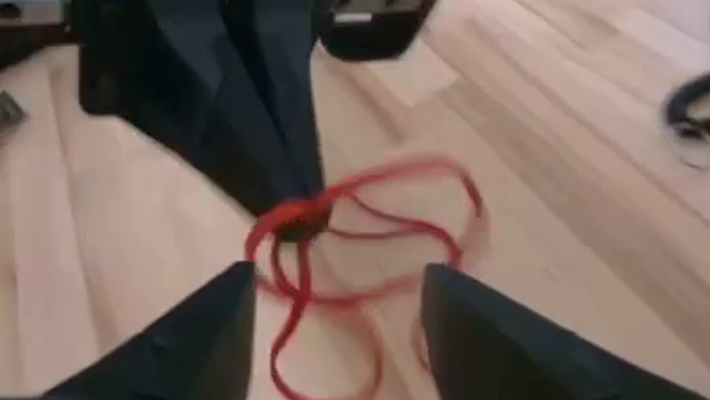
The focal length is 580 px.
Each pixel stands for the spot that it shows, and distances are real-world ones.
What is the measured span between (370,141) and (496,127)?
76 millimetres

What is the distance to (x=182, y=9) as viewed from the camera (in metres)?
0.14

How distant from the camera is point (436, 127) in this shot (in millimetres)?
362

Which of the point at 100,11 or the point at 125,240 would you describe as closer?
the point at 100,11

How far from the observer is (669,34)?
1.202 ft

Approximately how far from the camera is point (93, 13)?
134 millimetres

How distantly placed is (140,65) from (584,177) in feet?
0.81

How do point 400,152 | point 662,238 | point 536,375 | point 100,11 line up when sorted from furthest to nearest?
point 400,152 → point 662,238 → point 100,11 → point 536,375

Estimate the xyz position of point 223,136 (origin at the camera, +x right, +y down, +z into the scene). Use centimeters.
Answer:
(-3.2, -1.5, 13.7)

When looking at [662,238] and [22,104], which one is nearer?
[662,238]

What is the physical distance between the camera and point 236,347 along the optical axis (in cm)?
8.3

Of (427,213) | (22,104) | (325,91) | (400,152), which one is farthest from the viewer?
(22,104)

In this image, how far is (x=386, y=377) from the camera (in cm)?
27.4

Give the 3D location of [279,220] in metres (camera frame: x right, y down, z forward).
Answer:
(-0.018, 0.005, 0.132)

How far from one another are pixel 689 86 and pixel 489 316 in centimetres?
30.6

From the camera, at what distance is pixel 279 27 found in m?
0.15

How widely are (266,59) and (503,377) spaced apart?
0.10 m

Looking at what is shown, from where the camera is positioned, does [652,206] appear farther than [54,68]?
No

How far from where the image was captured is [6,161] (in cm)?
44.0

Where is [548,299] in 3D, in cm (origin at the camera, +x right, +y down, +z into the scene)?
(8.9, 4.6, 28.1)

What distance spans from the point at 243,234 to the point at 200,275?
0.115ft

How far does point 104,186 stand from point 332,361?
0.22 m

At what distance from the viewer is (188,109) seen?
0.471ft
